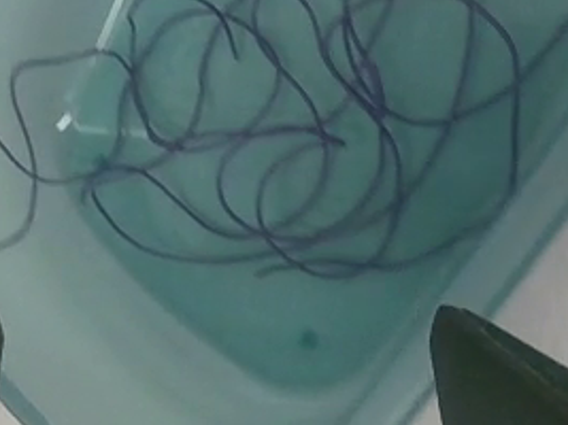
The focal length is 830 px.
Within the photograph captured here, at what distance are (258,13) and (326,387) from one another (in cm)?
15.1

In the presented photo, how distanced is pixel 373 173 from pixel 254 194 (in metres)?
0.051

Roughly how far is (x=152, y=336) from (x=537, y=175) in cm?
19.9

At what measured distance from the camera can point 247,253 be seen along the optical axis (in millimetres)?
336

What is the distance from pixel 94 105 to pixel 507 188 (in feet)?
0.616

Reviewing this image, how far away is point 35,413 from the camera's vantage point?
280mm

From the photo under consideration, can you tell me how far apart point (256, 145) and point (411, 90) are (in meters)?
0.066

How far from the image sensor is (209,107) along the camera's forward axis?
13.63 inches

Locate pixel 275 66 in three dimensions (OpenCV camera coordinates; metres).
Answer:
(-0.004, -0.058, 0.332)

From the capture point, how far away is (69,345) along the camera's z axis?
327mm

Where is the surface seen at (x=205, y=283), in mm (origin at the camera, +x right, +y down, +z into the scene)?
(-33, 30, 345)

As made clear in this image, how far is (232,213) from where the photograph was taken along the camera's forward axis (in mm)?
339

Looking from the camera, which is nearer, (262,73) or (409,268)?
(409,268)

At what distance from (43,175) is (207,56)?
0.095m

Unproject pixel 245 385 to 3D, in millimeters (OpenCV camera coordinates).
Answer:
(-16, 71, 337)

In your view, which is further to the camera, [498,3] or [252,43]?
[252,43]

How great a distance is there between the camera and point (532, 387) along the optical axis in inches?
4.21

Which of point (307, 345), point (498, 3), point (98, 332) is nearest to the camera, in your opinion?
point (498, 3)

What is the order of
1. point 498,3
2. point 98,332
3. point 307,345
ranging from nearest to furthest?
point 498,3 < point 307,345 < point 98,332

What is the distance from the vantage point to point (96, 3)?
1.201ft

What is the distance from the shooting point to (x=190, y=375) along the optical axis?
1.141 feet

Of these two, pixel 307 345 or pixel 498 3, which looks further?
pixel 307 345

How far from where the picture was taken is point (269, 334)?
0.332 m
